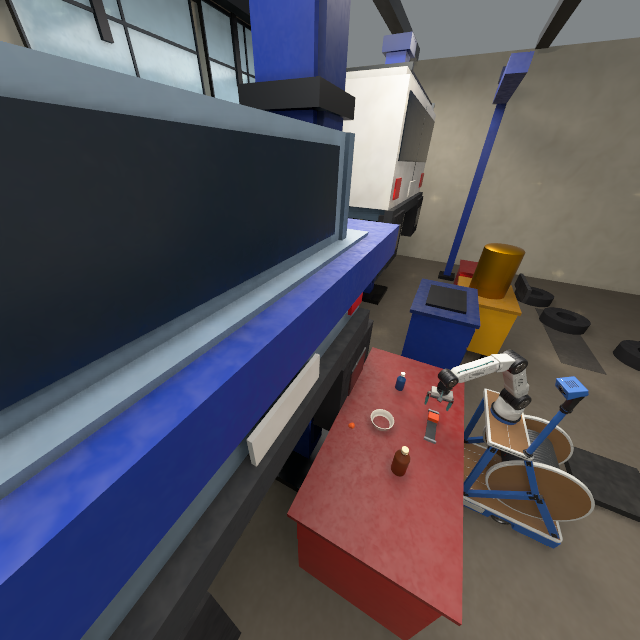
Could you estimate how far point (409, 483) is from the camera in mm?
1260

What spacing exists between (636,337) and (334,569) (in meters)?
6.032

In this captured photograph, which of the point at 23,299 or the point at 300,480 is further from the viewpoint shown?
the point at 300,480

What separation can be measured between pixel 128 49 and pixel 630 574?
21.195 ft

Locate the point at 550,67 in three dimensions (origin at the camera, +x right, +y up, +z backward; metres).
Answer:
(4.306, 4.717, -4.704)

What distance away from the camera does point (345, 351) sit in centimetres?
137.0

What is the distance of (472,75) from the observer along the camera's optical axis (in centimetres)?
518.6

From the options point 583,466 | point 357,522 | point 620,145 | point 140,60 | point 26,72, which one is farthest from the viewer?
point 620,145

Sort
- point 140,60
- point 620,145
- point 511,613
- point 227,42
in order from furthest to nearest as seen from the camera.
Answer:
1. point 620,145
2. point 227,42
3. point 140,60
4. point 511,613

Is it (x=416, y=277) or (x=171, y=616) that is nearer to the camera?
(x=171, y=616)

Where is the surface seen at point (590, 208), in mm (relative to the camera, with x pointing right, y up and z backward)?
(5728, 2361, -5332)

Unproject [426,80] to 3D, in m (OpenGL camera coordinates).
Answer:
(2.335, 5.251, -5.521)

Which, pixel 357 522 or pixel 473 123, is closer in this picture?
pixel 357 522

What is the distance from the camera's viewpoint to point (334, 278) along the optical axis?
0.914 metres

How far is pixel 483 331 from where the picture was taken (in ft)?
10.806

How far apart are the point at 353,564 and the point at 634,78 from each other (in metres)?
8.157

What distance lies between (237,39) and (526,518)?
6.692 metres

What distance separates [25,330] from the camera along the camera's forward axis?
0.335 metres

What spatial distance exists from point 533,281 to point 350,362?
22.603 feet

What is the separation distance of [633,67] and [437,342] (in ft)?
20.846

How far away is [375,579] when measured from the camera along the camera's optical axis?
44.01 inches

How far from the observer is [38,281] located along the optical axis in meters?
0.333

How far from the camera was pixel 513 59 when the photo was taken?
2872 millimetres
